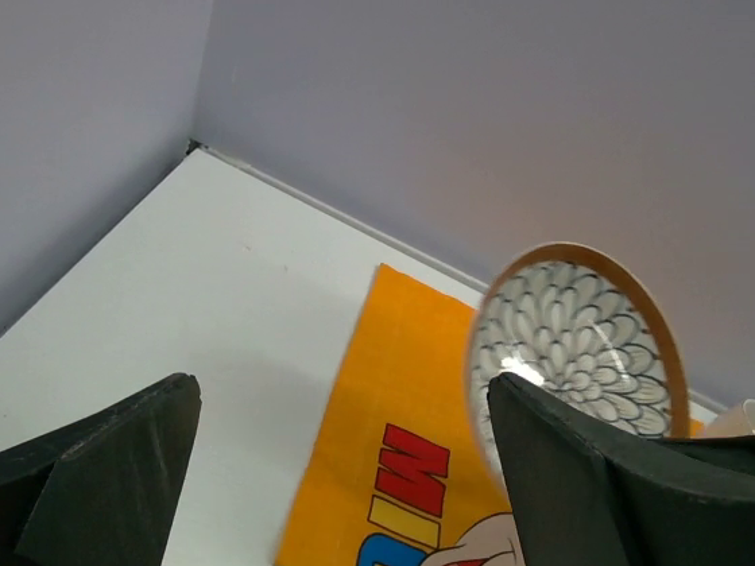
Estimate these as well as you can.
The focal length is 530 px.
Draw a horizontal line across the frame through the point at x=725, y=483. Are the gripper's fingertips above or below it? In the frame, the gripper's fingertips are above the point at x=725, y=483.
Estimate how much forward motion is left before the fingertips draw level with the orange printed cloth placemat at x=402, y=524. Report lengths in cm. In the pointing direction, the distance still to close between the jaws and the orange printed cloth placemat at x=402, y=524 is 7.8 centimeters.
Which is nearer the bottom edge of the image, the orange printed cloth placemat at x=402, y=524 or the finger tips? The orange printed cloth placemat at x=402, y=524 is closer to the bottom edge than the finger tips.
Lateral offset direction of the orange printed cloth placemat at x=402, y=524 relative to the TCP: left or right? To grasp the orange printed cloth placemat at x=402, y=524, the jaws have to slide right.
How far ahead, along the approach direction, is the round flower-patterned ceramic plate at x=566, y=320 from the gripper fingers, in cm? The forward distance from the fingertips along the tool axis to the round flower-patterned ceramic plate at x=566, y=320 is 15.9 centimeters.
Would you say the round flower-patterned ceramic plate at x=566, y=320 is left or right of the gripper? Horizontally, the round flower-patterned ceramic plate at x=566, y=320 is offset from the gripper to the right.
